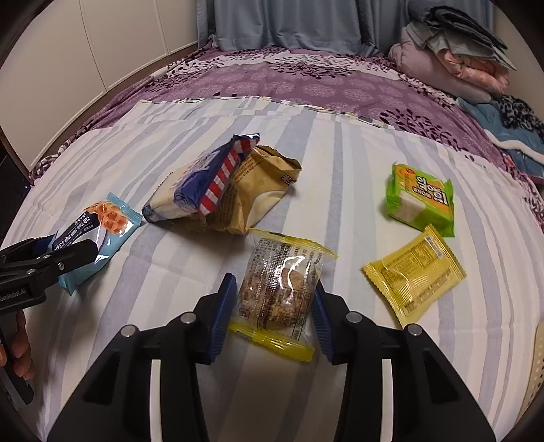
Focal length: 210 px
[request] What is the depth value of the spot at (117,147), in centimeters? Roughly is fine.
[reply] 28 cm.
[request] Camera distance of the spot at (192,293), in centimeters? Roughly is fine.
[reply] 13 cm.
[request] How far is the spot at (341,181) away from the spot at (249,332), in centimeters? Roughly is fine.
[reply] 15 cm.
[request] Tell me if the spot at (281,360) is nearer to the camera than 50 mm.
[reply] No.
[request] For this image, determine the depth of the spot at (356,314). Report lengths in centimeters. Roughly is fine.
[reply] 8 cm.
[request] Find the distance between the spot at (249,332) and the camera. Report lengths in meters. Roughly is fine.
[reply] 0.11 m.
